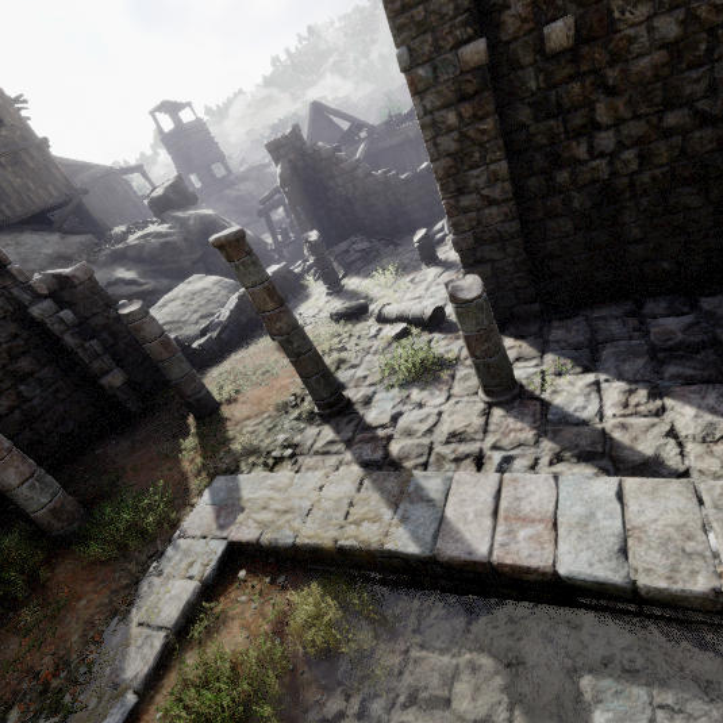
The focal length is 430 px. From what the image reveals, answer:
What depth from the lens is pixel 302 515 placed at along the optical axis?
6378 millimetres

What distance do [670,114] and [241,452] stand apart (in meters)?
9.38

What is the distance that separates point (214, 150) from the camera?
4638cm

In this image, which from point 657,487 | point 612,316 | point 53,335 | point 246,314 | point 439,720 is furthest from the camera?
point 246,314

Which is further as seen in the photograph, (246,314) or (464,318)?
(246,314)

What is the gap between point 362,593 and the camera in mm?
5485

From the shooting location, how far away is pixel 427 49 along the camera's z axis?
263 inches

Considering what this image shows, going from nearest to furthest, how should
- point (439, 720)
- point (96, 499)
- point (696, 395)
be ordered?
point (439, 720) → point (696, 395) → point (96, 499)

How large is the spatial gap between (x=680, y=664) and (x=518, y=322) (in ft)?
21.0

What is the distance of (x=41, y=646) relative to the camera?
6401 mm

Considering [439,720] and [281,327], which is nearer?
[439,720]

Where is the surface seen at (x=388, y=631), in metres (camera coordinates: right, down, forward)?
(0.33, 3.15, 5.08)

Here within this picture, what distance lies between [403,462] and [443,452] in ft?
2.21

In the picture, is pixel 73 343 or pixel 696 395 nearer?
pixel 696 395

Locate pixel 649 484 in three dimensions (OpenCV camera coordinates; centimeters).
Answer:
(314, 134, 452)

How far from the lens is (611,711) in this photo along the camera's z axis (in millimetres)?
3657

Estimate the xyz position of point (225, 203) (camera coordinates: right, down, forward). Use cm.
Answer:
(-1250, -1467, 4083)

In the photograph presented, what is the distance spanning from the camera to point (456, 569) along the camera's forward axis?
5008mm

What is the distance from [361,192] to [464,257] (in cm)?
1180

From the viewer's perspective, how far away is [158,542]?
7426 millimetres

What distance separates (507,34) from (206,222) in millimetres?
19094

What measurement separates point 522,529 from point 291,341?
5.02 m

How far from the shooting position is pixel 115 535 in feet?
24.8
